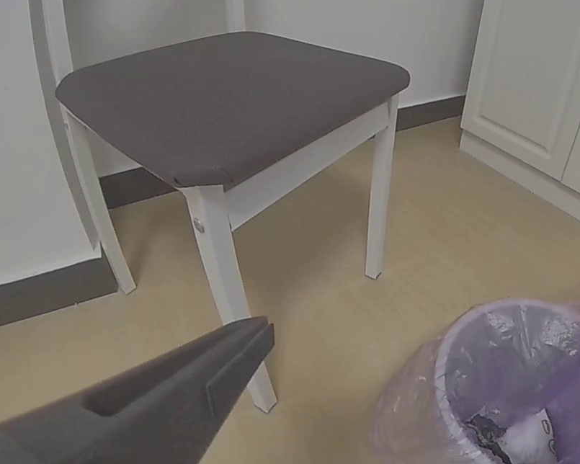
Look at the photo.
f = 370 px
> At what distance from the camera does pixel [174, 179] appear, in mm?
approximately 302 mm
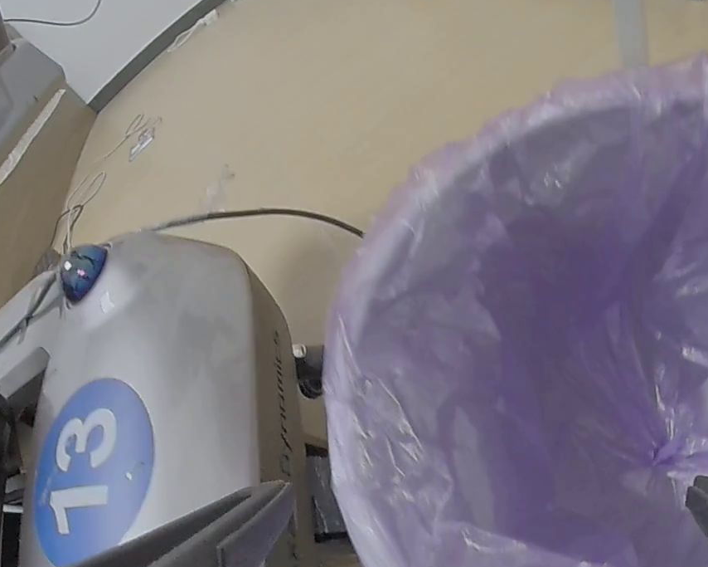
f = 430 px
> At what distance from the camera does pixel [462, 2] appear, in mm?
approximately 796 mm
